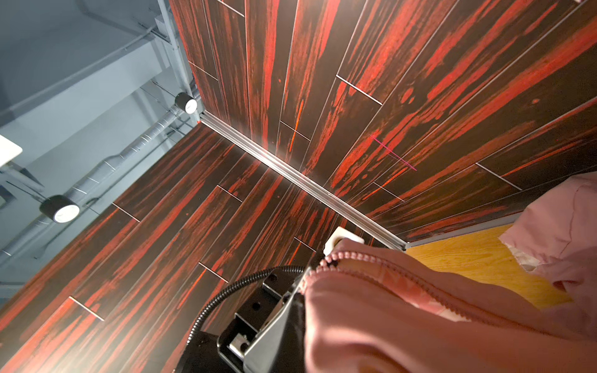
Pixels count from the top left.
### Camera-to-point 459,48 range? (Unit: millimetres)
312

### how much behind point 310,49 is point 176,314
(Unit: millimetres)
178

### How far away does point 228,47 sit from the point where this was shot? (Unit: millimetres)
528

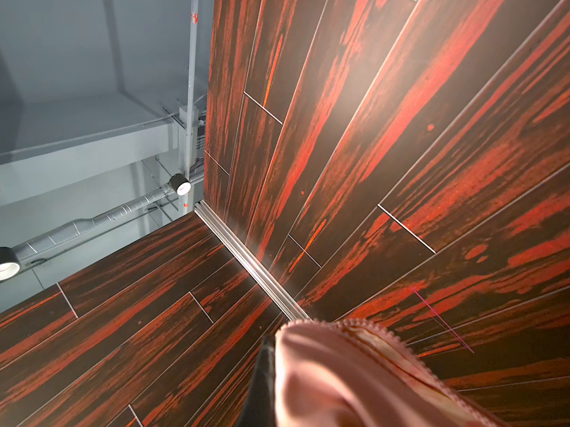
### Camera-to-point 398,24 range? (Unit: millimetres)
296

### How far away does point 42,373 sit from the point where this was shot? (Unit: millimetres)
484

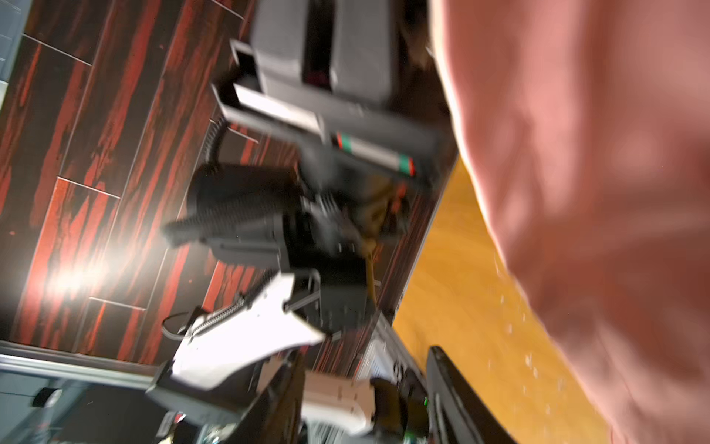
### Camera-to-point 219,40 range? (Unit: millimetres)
557

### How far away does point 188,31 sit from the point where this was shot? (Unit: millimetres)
539

